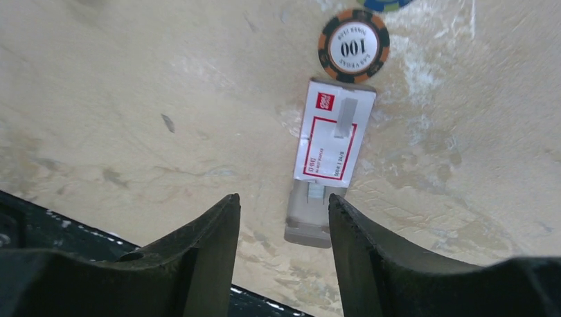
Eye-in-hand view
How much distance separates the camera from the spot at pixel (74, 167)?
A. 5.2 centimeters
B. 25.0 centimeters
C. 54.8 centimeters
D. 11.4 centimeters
B
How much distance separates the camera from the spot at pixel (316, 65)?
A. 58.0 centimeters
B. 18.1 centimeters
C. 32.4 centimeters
B
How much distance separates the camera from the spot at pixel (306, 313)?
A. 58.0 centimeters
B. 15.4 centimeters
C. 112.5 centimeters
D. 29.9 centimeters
D
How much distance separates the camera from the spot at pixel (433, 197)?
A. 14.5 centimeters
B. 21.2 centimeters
B
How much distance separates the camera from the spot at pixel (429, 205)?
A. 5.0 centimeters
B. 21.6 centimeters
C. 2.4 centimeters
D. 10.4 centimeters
B
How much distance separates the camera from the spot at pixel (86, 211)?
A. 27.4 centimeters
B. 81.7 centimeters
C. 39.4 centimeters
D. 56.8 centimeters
A
